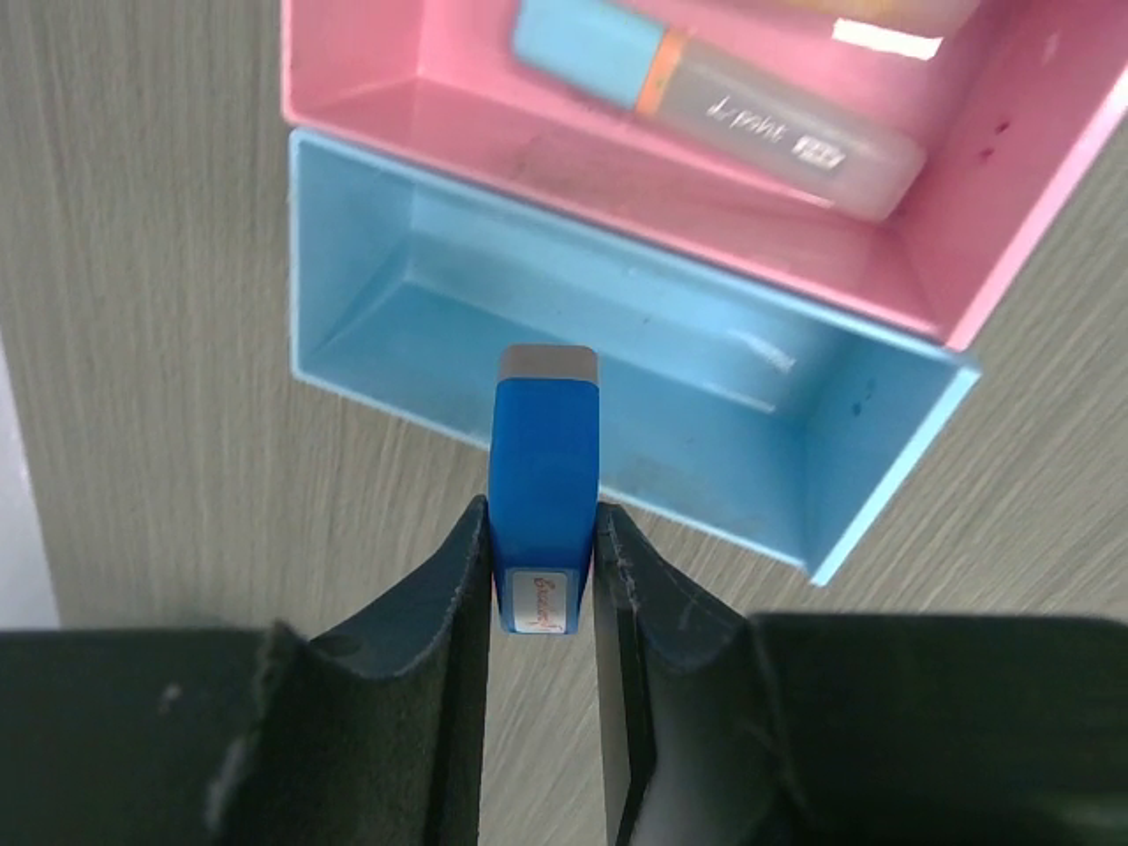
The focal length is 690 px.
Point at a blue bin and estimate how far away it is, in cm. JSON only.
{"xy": [769, 415], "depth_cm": 24.6}
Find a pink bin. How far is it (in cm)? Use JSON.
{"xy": [1019, 97], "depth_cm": 15.5}
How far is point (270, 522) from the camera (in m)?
0.359
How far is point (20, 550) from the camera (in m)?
0.415
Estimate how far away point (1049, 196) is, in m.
0.130
